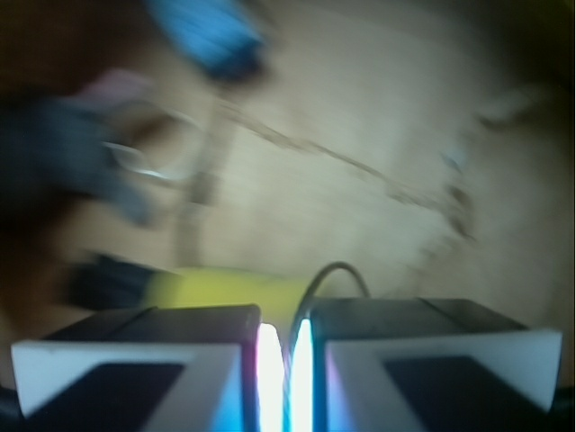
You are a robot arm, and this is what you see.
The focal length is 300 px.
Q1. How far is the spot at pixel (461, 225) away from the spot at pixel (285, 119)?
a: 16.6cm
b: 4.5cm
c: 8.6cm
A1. c: 8.6cm

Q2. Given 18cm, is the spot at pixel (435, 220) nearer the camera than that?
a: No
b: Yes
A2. b: Yes

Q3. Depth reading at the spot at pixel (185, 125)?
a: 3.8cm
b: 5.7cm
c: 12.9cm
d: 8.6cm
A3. c: 12.9cm

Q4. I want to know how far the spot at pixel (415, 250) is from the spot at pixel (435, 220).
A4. 1.5cm

